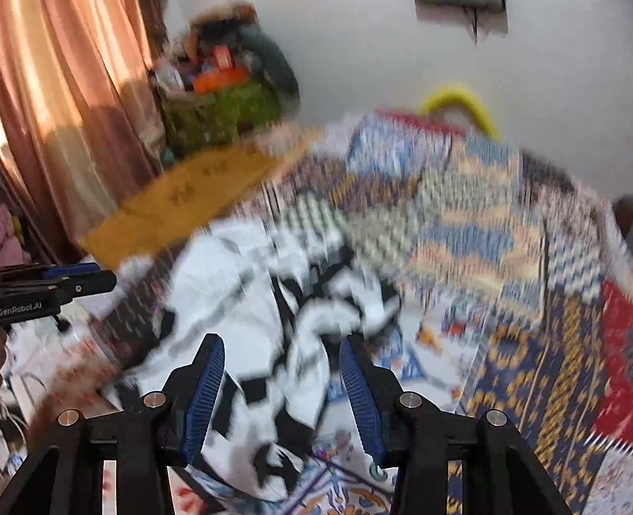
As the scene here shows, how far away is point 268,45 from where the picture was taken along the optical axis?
1253mm

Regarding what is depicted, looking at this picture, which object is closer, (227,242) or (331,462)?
(331,462)

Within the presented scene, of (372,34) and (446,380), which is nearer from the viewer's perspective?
(446,380)

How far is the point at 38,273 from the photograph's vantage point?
178 millimetres

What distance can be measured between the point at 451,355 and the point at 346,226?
0.312 metres

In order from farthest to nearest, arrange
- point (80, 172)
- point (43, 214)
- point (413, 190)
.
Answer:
point (80, 172), point (43, 214), point (413, 190)

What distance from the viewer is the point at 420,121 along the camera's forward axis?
679 mm

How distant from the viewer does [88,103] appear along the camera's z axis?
1073 millimetres

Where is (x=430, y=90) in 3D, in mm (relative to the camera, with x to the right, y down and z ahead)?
(556, -781, 1176)

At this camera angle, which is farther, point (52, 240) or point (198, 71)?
point (198, 71)

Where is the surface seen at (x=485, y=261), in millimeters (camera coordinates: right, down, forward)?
(199, 2, 311)

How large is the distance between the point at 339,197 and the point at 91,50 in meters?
1.634

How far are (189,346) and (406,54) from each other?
1.446 m

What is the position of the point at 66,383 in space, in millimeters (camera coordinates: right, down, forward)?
(-280, 142, 228)

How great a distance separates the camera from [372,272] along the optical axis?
29.6cm

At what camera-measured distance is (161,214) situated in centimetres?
63.1

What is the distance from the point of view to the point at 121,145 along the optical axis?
4.242 ft

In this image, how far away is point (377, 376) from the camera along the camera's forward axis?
86 mm

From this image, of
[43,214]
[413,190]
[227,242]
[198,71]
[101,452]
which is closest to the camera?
[101,452]

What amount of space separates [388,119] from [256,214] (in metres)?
0.423

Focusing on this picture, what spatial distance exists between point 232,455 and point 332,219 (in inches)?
16.96

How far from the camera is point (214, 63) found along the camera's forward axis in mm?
1232

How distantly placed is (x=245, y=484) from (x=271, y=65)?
167.6 cm
